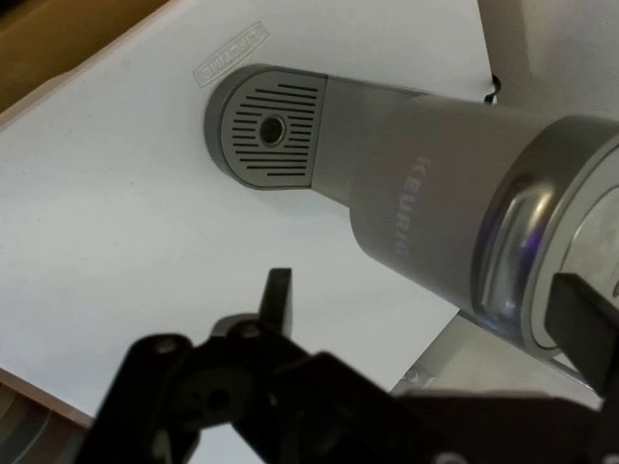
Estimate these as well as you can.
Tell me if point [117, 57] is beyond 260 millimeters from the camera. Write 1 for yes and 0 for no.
1
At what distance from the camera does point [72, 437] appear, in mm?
From the lens, point [72, 437] is about 523 millimeters away.
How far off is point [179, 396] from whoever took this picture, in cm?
Point [179, 396] has a depth from the camera of 10.0 centimeters.
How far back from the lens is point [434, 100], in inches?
Point [434, 100] lies at roughly 10.6 inches from the camera.
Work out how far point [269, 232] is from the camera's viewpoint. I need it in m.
Along the camera's viewing axis, point [269, 232] is 0.505 meters out.
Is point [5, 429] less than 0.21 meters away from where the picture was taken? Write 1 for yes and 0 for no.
0
